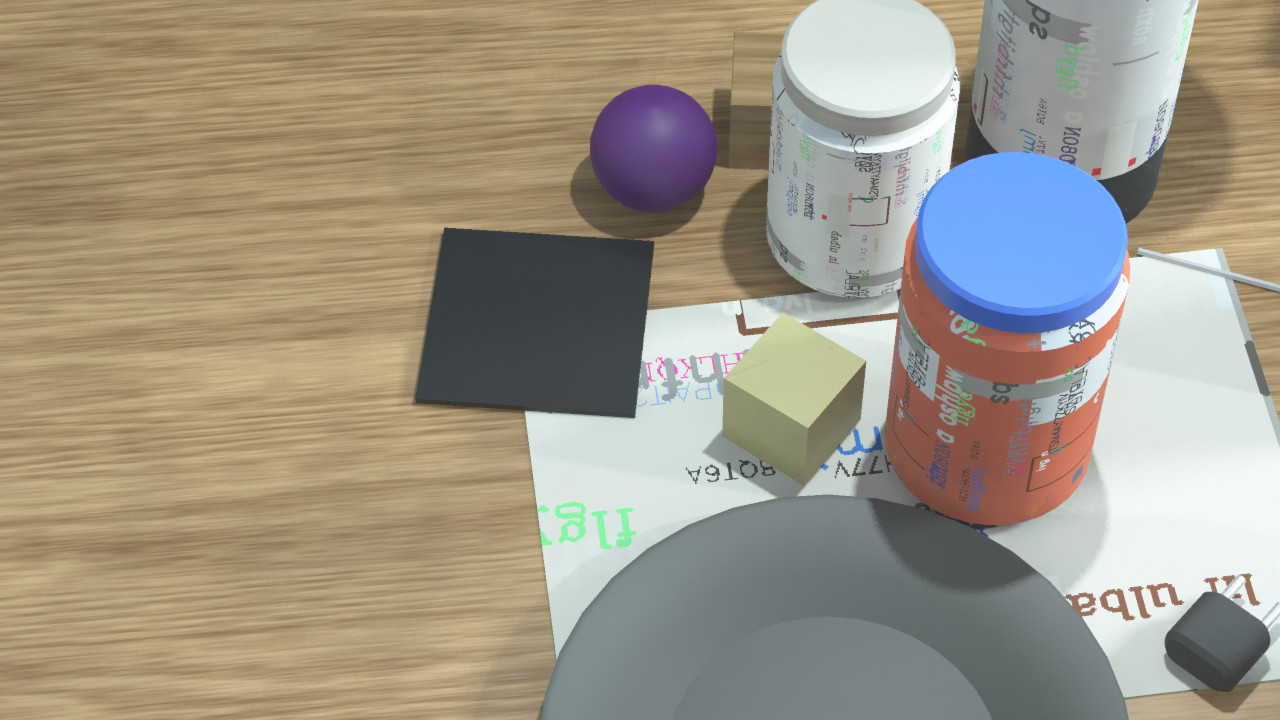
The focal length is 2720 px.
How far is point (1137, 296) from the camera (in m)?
1.192
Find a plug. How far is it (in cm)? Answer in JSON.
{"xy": [1219, 638], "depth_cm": 106.6}
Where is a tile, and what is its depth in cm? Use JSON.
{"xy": [537, 323], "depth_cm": 118.2}
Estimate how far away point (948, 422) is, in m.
1.069
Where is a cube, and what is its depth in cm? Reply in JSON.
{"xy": [793, 398], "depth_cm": 111.0}
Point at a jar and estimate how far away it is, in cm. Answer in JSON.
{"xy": [1005, 336], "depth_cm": 101.9}
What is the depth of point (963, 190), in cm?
104.0
